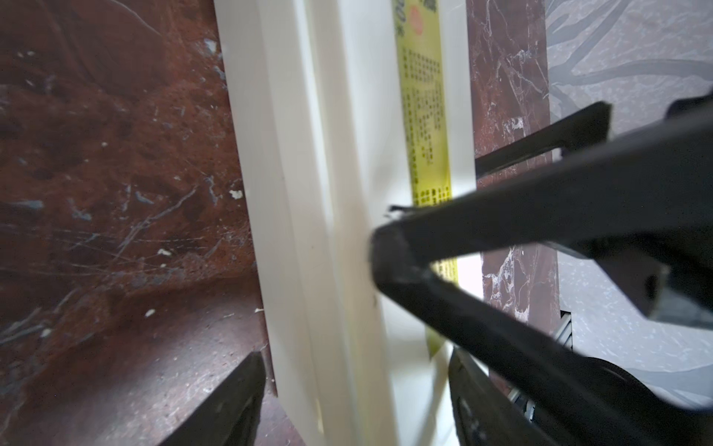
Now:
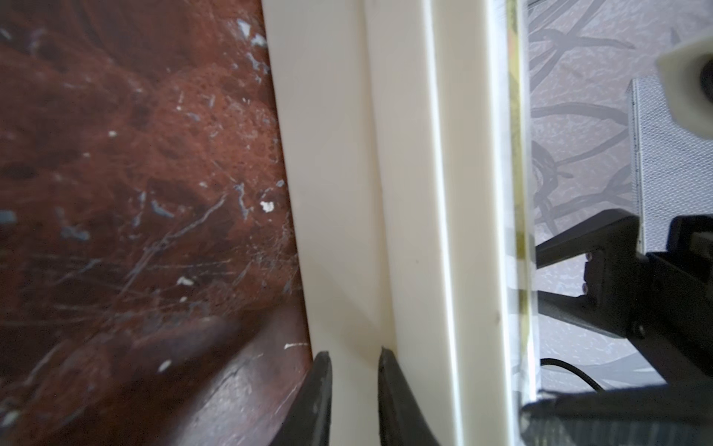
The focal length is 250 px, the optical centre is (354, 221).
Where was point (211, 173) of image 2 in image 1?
[184, 169]
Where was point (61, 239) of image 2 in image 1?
[72, 219]
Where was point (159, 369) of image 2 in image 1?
[146, 315]
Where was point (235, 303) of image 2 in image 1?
[207, 272]
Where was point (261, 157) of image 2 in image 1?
[229, 153]
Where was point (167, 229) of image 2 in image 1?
[148, 212]
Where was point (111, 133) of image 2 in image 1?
[104, 143]
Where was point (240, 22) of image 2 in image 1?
[206, 42]
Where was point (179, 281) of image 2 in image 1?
[160, 252]
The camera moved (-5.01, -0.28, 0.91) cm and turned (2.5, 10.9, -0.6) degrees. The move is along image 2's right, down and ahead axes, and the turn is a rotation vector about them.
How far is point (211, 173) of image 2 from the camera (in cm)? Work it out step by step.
Same point in image 1: (184, 169)
Lens distortion: small
With the camera's turn undone = (184, 169) rotated by (-2.5, -10.9, 0.6) degrees = (106, 170)
Parallax in x = 106 - 211 = -105 px
Pixels from centre = 106 - 354 = -248 px
Depth = (focal length * move right - pixels from centre * move ahead) / parallax = (250 * (-5.01) - (-248) * 0.91) / (-105) = (-1252.5 - (-225.68)) / (-105) = -1026.82 / (-105) = 9.8 cm
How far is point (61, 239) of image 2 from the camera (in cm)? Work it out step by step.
Same point in image 1: (72, 219)
Lens distortion: small
With the camera's turn undone = (72, 219) rotated by (-2.5, -10.9, 0.6) degrees = (-68, 227)
Parallax in x = -68 - 61 = -129 px
Pixels from centre = -68 - 354 = -422 px
Depth = (focal length * move right - pixels from centre * move ahead) / parallax = (250 * (-5.01) - (-422) * 0.91) / (-129) = (-1252.5 - (-384.02)) / (-129) = -868.48 / (-129) = 6.7 cm
